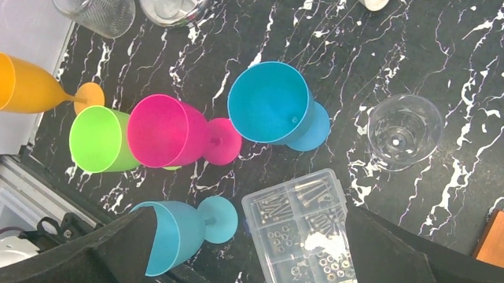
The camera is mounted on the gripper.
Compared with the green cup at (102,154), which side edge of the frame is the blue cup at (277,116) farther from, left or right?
left
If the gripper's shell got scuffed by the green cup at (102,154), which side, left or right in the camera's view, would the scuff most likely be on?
left
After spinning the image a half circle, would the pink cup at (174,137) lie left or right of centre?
right
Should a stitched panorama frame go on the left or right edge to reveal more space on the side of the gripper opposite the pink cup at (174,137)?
right
